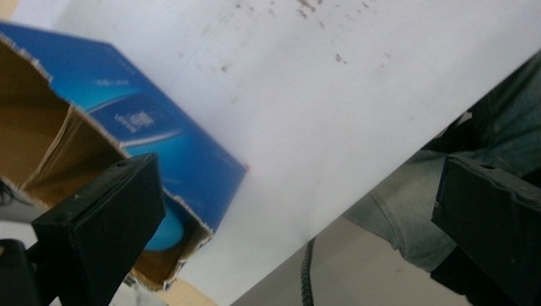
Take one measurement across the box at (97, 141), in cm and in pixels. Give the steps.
Actual span ≈ 18.3 cm
Endpoints: (49, 207), (145, 77)
Span in the image = √((145 - 49)² + (207 - 77)²) = 162 px
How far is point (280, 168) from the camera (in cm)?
38.5
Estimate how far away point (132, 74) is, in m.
0.337
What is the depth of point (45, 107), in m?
0.333
